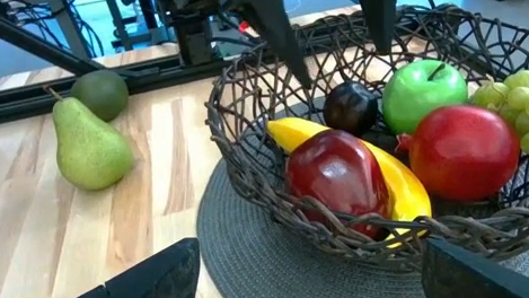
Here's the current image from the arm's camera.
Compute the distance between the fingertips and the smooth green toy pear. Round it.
34 centimeters
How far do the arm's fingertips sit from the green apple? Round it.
27 centimeters
